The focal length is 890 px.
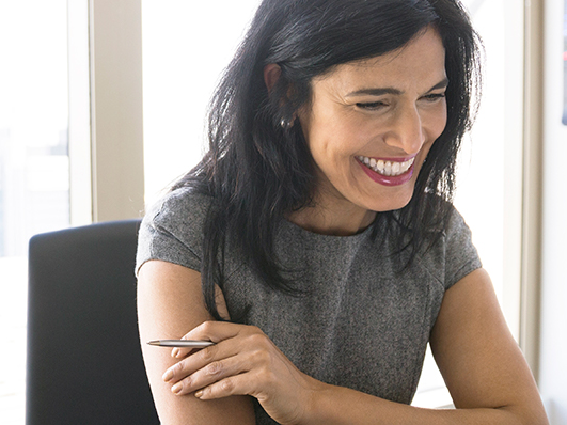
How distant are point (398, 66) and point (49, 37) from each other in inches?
45.1

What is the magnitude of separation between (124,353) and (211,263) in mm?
258

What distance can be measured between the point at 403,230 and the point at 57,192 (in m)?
1.02

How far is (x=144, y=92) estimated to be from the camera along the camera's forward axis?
7.21 feet

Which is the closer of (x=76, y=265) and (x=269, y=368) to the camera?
(x=269, y=368)

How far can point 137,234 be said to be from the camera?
140cm

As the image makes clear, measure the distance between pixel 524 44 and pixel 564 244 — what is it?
2.13 ft

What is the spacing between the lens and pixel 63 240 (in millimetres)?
1357

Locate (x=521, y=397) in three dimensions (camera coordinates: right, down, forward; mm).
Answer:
(331, 258, 1229)

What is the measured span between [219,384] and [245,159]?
375 millimetres

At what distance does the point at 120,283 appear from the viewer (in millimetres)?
1378

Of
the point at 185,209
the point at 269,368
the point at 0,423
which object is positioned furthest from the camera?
the point at 0,423

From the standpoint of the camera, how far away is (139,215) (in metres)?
2.18

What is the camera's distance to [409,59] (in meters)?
1.23

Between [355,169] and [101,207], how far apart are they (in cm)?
97

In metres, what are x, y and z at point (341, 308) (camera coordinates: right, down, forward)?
(0.09, 0.14, 1.33)

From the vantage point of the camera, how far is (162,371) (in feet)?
3.72

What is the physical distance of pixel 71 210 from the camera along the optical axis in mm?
2118

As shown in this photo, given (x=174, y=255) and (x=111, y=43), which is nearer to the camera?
(x=174, y=255)

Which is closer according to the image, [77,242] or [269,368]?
[269,368]

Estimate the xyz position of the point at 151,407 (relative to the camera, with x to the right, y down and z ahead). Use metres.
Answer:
(-0.21, 0.31, 1.39)

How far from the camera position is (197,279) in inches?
47.3

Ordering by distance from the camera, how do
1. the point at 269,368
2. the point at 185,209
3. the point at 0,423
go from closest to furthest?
the point at 269,368
the point at 185,209
the point at 0,423
